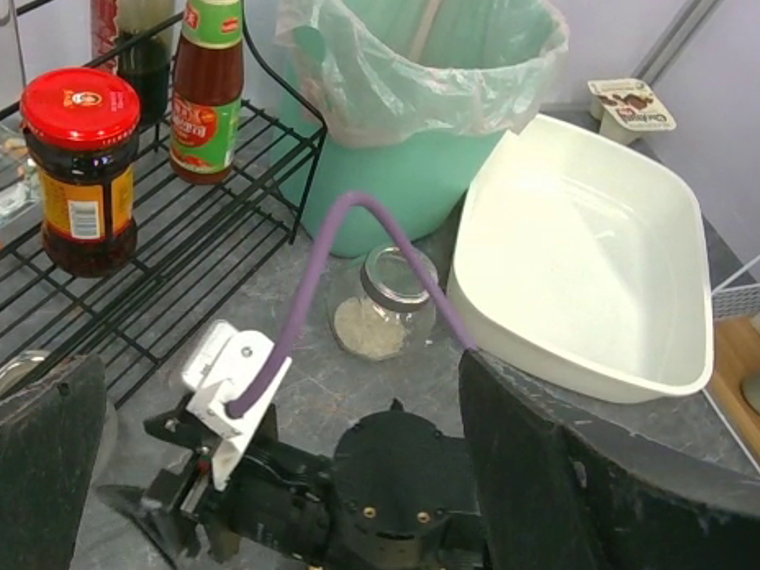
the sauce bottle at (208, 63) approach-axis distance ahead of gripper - 32.4 centimeters
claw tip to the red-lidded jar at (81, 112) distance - 27.1 centimeters
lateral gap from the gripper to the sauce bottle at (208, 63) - 5.2 centimeters left
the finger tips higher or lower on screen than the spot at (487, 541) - higher
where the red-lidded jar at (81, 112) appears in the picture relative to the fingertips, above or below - above
